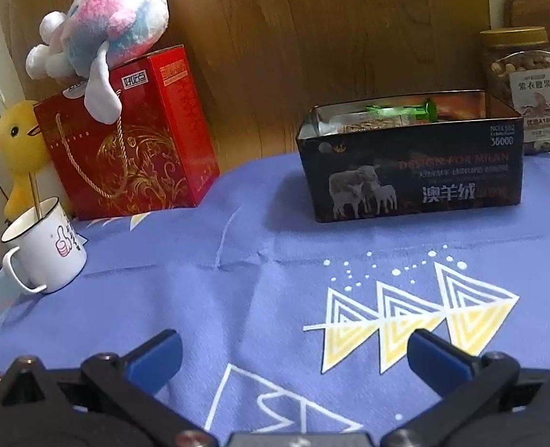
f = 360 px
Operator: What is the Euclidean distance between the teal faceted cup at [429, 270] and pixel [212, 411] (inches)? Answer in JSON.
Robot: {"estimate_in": null}
Operator: backboard visible? Answer in JSON.
Robot: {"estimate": true}
Operator: Depth to pixel [181, 85], please. Answer in inches. Answer in JSON.
Robot: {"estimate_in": 16.2}
Operator: Give the pixel coordinates of the nut jar. Answer in JSON.
Robot: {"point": [524, 87]}
Operator: Locate a blue tablecloth and estimate the distance from the camera (inches). Answer in JSON.
Robot: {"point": [339, 265], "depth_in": 10.6}
